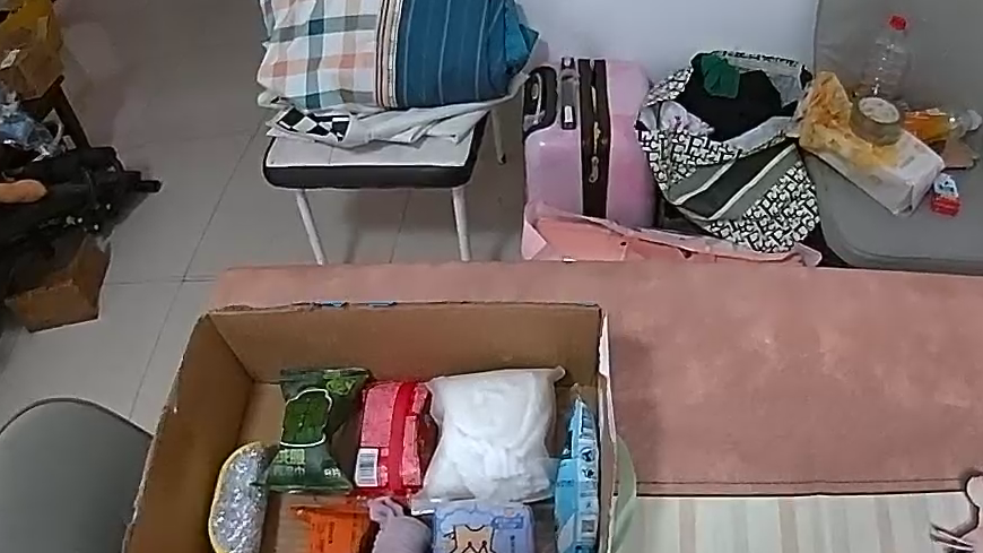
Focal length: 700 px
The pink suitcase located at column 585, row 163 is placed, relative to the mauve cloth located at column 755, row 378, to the left in this shot.
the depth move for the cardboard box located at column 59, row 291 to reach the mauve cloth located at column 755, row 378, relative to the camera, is closer
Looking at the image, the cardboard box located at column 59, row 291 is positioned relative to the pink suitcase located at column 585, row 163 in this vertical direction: down.
